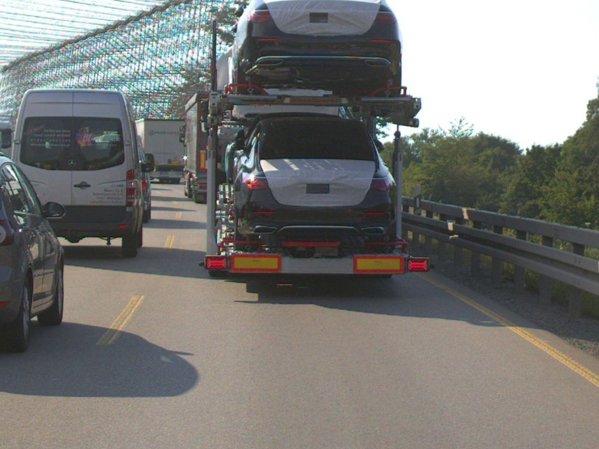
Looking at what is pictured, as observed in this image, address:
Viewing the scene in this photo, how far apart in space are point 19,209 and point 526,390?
13.8ft

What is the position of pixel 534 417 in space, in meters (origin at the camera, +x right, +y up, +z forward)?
(1.43, -1.18, 11.80)

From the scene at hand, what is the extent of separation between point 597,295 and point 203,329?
4.65m

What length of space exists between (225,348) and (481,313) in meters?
4.37

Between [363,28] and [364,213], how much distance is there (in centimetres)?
200

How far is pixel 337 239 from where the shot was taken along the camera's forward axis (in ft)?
76.1

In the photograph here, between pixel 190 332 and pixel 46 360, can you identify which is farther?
pixel 190 332

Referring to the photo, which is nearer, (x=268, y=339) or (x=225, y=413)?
(x=225, y=413)

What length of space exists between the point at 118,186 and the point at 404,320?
11.2 m

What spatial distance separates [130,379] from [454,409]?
256 centimetres

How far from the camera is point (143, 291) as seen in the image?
73.9 ft

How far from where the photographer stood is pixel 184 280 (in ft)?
81.5

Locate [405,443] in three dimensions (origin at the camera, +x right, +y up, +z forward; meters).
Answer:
(0.58, -1.20, 10.68)

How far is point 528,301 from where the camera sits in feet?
71.7

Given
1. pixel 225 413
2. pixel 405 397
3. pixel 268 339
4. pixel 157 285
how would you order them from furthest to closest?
pixel 157 285, pixel 268 339, pixel 405 397, pixel 225 413

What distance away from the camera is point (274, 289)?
75.7 ft

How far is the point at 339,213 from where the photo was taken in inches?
827

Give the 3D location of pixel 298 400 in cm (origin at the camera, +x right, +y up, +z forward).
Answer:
(-1, -113, 1245)

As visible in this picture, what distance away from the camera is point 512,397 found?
12738mm

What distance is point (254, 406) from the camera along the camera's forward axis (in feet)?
40.1

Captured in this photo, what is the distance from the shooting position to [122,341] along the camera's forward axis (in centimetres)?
1637

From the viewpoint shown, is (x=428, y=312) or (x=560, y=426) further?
(x=428, y=312)

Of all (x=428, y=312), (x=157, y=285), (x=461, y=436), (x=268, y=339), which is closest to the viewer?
(x=461, y=436)
